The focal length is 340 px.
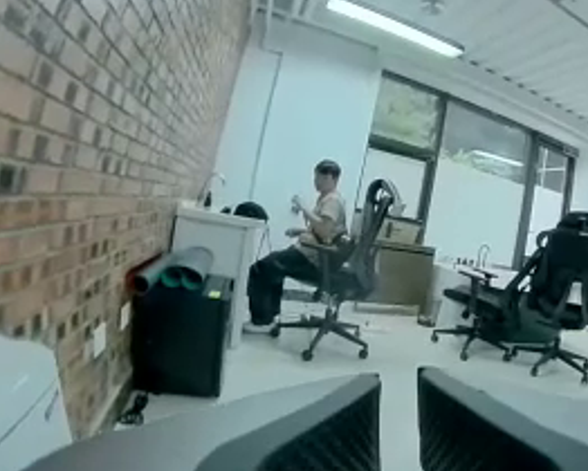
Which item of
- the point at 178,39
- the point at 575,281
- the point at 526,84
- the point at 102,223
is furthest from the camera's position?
the point at 526,84

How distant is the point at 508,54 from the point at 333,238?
277.9 cm

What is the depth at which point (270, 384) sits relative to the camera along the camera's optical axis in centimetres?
176.1

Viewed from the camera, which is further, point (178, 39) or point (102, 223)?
point (178, 39)

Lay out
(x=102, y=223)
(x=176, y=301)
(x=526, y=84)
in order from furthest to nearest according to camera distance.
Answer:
(x=526, y=84), (x=176, y=301), (x=102, y=223)

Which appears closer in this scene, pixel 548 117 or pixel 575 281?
pixel 575 281

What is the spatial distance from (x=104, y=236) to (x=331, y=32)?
312.2 cm

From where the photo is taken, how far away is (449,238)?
3.815 meters

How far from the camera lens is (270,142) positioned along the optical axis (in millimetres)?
3233

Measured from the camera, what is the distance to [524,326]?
2298mm

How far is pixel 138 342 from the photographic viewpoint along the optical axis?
4.889ft

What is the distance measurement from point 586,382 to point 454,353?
1055mm

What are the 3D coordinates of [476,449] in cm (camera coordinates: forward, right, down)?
(6.9, 4.1, 5.5)

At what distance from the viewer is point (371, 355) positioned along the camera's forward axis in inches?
89.31

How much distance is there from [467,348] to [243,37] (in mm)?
3300

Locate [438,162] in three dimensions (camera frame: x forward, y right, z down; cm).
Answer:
(370.5, 169.6, -87.4)

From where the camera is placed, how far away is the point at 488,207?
382.3 cm

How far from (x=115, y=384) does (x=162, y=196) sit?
33.36 inches

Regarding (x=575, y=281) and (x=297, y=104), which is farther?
(x=297, y=104)

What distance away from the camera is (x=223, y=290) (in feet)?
5.345

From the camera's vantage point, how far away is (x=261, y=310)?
245.0 cm

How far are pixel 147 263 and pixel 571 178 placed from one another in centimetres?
539.2

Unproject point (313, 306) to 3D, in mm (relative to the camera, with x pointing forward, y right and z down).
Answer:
(3324, 170, 689)
